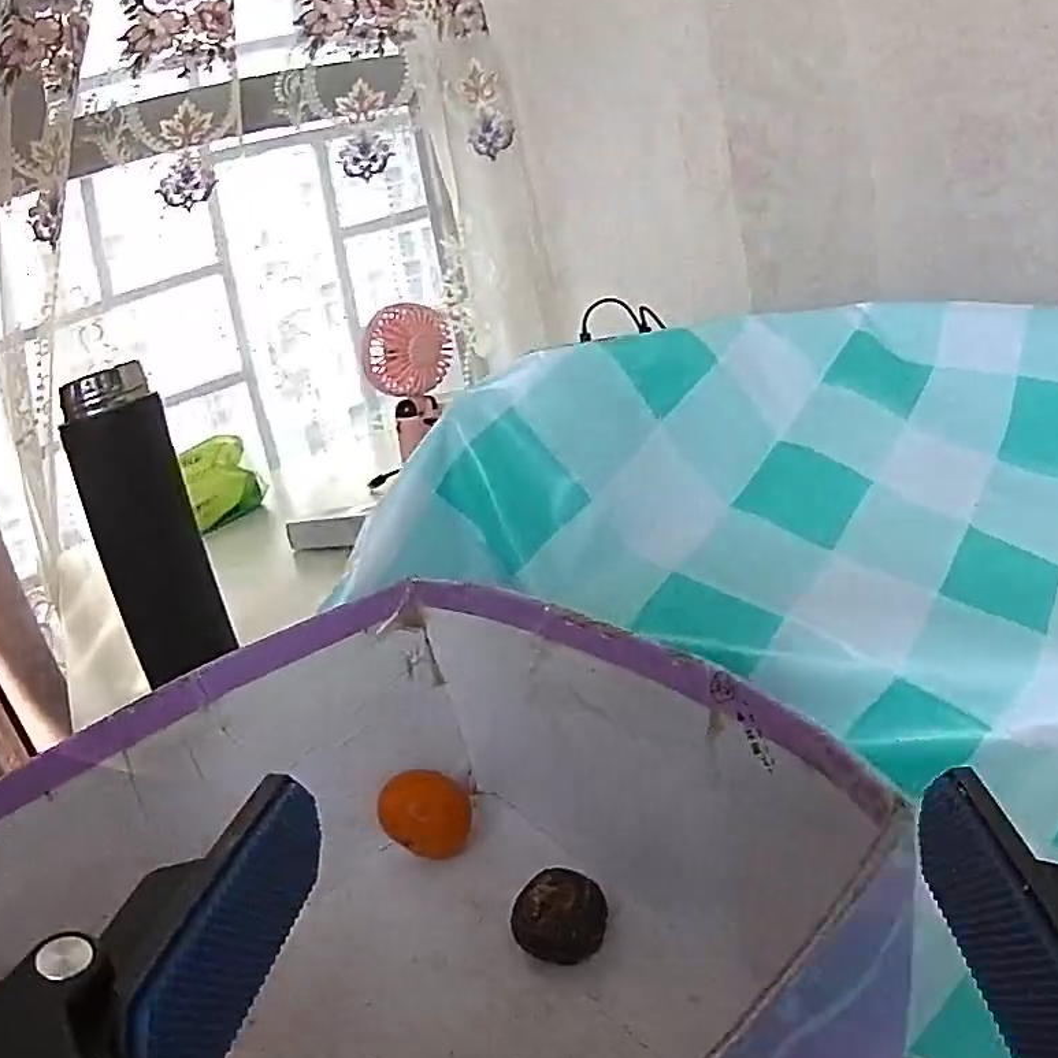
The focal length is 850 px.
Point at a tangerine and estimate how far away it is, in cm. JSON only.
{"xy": [423, 810], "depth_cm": 34.6}
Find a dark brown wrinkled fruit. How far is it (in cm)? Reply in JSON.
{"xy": [560, 916], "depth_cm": 28.6}
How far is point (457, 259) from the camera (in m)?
1.18
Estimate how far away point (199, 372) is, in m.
1.10
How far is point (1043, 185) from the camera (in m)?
0.73
